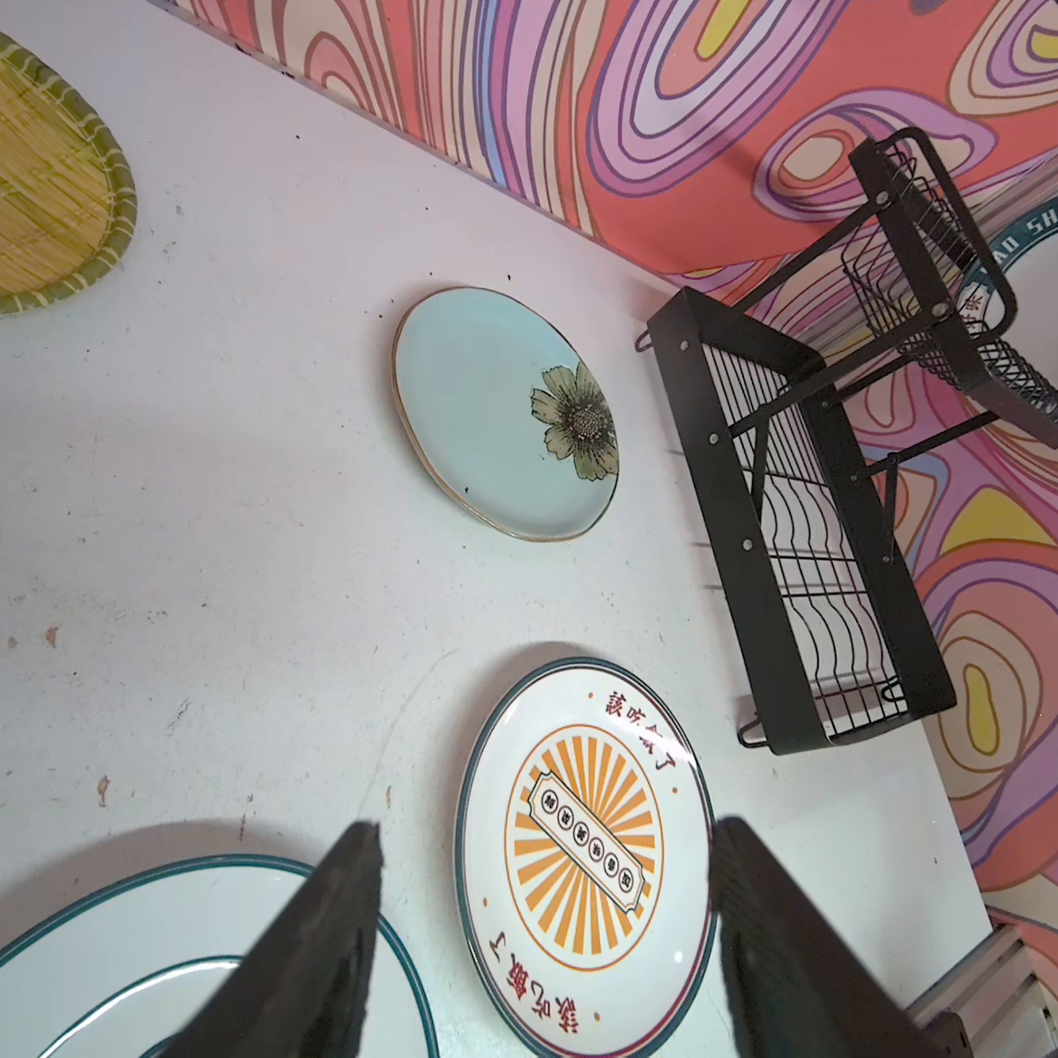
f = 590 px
Input: how far the pale green flower plate at (498,394) from the black dish rack at (827,611)
In inches, please.
Output: 15.7 in
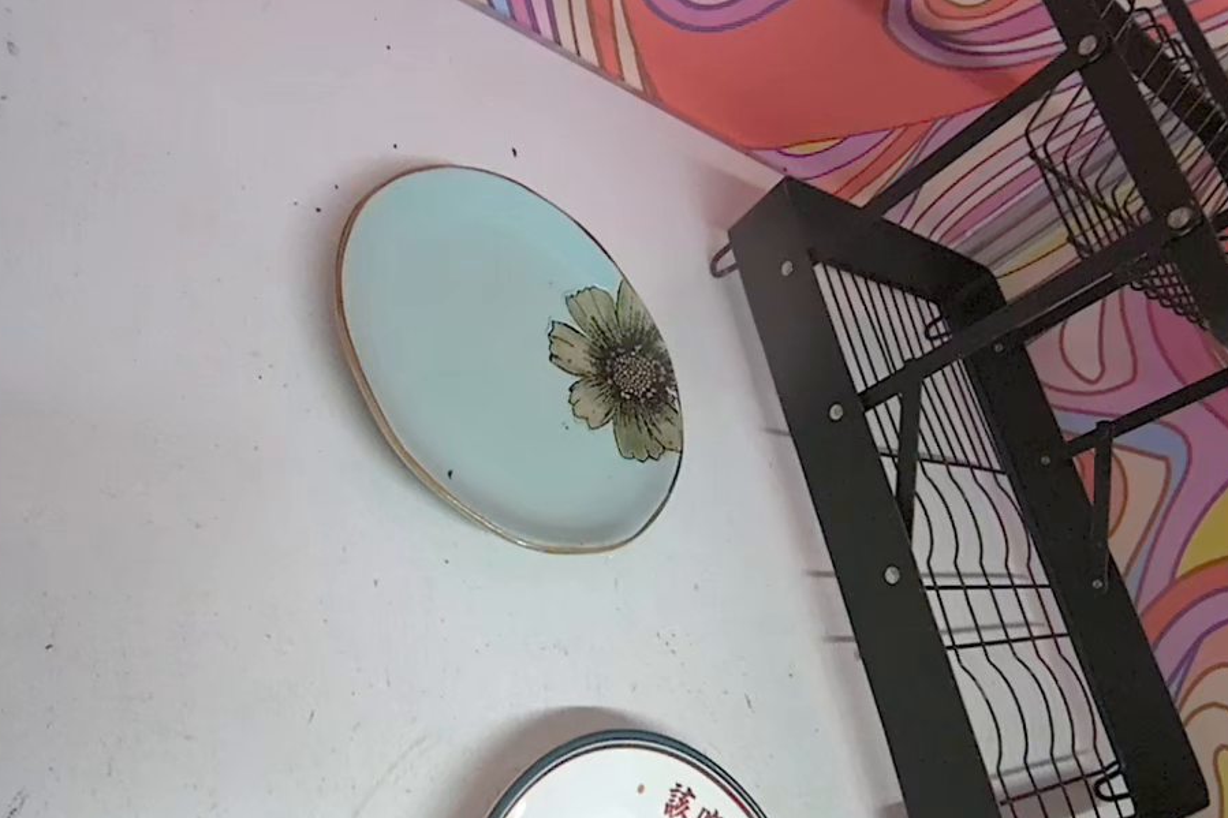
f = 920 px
Input: how far the pale green flower plate at (501,337) from the black dish rack at (1029,718)
In inches, please.
Output: 16.6 in
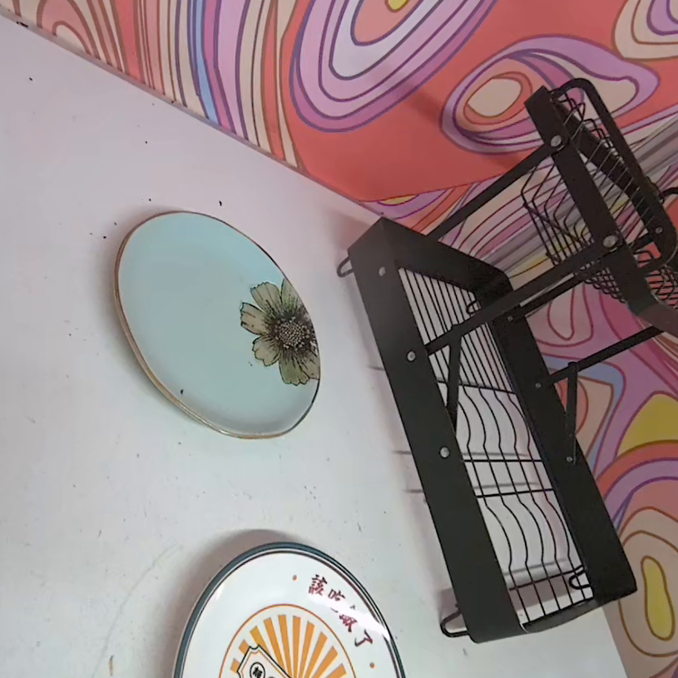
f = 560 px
Input: how far the pale green flower plate at (216,318) from the black dish rack at (537,564)
In inches, please.
Output: 17.0 in
